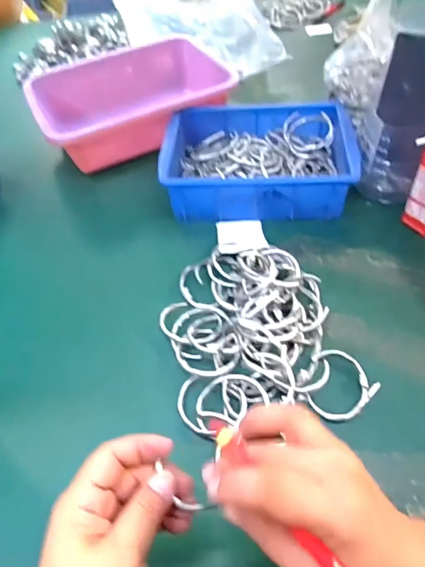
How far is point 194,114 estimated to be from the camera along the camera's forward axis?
598mm

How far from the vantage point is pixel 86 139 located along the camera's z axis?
1.853 feet

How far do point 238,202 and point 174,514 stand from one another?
0.36 metres

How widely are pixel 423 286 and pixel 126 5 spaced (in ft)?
2.60

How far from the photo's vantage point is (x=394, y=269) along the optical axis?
0.48 metres

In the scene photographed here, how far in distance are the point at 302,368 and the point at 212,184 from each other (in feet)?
0.81

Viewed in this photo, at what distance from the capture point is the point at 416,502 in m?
0.33

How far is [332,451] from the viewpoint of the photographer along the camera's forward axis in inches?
9.01

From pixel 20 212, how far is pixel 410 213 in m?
0.52

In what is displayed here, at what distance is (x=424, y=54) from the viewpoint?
1.496 feet

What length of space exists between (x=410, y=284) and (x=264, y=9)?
78.6cm

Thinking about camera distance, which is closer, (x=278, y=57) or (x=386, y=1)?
(x=386, y=1)

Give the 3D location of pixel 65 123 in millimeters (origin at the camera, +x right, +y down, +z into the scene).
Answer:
(-257, -279, 718)

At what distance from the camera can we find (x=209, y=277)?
474 millimetres

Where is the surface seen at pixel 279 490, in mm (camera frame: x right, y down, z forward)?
(33, 103, 205)

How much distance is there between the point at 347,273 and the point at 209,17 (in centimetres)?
69.1

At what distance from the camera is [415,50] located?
459 millimetres

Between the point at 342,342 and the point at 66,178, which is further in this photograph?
the point at 66,178

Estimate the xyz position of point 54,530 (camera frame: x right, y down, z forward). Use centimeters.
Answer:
(-8.7, 13.6, 22.6)

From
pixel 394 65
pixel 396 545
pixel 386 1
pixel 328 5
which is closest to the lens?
pixel 396 545

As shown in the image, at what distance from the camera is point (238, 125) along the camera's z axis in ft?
1.99

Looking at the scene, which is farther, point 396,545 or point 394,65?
point 394,65

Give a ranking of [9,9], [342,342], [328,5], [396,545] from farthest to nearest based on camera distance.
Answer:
[9,9] → [328,5] → [342,342] → [396,545]
